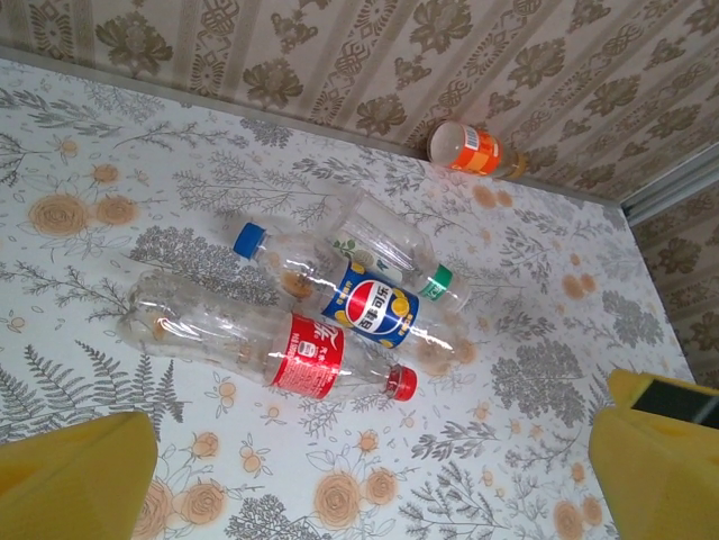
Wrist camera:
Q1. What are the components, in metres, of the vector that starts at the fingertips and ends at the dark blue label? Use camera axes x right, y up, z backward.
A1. [0.011, 0.000, -0.295]

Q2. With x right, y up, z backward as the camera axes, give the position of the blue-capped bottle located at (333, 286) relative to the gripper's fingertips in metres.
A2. [-0.028, 0.021, -0.291]

